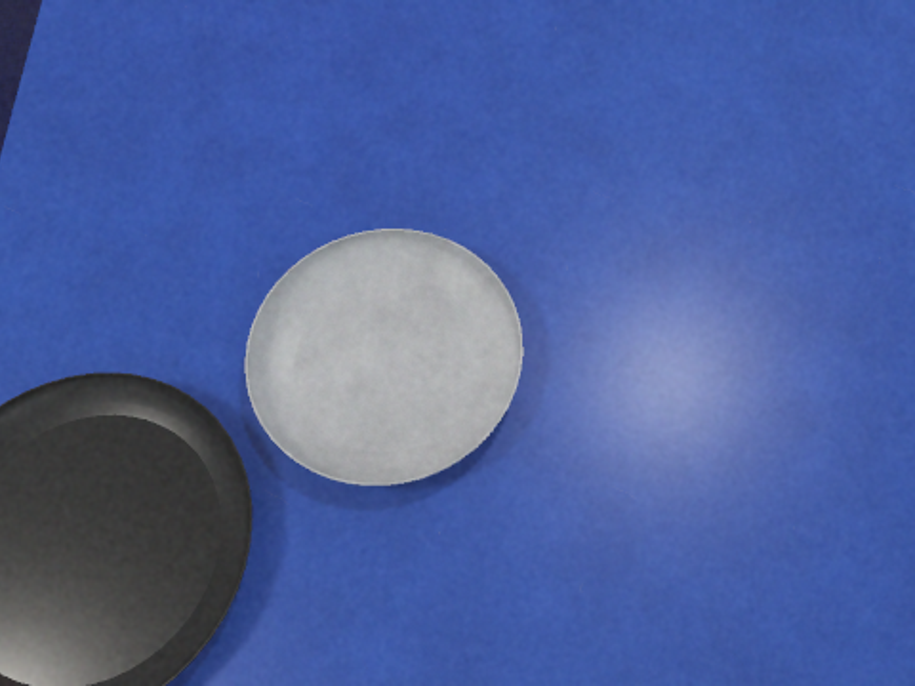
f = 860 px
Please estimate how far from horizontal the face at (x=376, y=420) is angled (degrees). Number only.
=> 0
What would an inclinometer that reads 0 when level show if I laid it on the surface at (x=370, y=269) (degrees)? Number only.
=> 21
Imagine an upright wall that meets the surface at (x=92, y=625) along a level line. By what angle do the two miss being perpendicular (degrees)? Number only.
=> 0
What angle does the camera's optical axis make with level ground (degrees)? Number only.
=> 66
